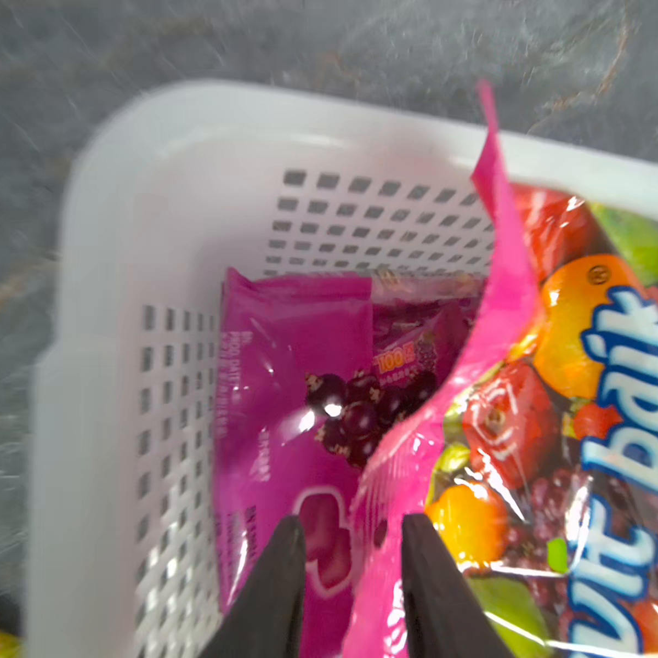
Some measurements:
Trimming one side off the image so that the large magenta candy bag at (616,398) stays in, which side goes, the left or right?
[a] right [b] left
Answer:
b
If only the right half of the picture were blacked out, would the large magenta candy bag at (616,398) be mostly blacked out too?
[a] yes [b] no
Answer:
a
